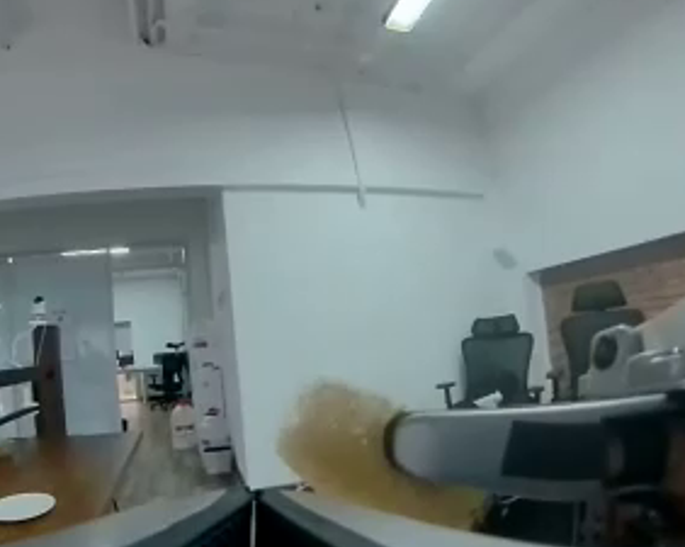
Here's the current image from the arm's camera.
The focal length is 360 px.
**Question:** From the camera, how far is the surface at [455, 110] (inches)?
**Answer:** 134.2 in.

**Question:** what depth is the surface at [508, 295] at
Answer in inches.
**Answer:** 127.7 in.

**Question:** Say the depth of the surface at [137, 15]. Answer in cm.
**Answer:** 207.4 cm.

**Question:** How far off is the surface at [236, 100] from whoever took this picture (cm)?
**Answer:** 255.7 cm.

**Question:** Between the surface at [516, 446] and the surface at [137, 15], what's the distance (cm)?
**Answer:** 309.3 cm.

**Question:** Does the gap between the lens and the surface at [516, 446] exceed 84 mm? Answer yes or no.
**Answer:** Yes.

